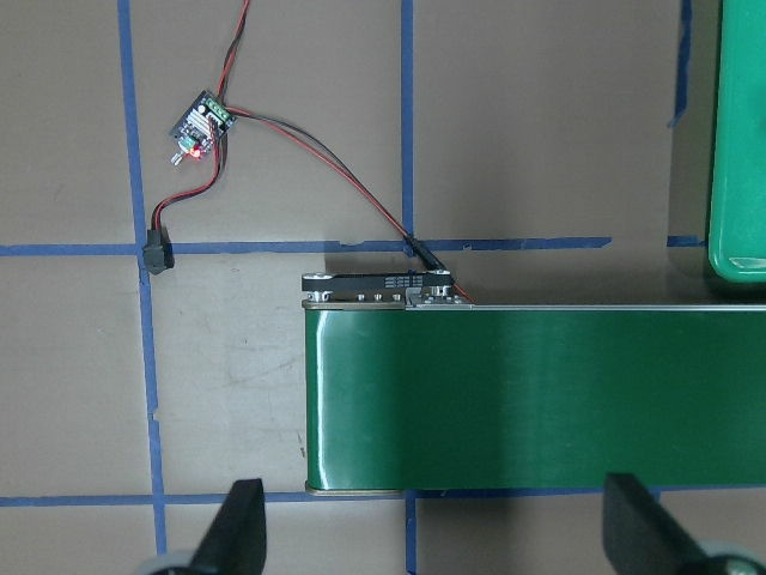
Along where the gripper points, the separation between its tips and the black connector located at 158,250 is 33 cm.
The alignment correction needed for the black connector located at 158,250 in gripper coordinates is 21 cm to the left and 5 cm up.
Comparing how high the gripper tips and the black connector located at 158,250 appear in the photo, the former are lower.
